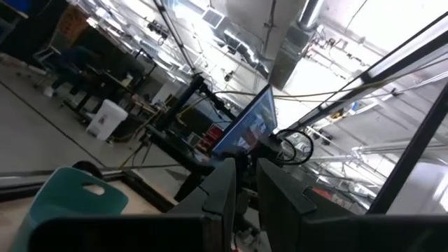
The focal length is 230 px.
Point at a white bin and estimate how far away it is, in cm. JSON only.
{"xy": [110, 115], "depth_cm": 383.7}
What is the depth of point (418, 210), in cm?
326.8
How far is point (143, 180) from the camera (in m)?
0.807
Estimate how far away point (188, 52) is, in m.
4.828
